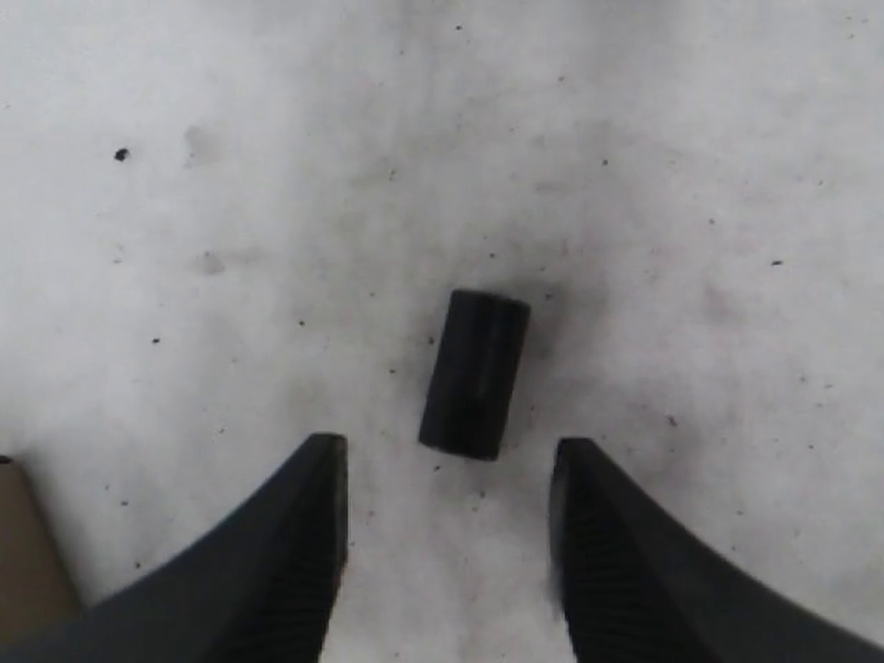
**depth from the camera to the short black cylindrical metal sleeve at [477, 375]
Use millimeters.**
139 mm

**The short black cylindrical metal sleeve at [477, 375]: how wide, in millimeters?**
17 mm

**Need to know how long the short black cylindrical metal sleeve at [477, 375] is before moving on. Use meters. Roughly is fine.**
0.03 m

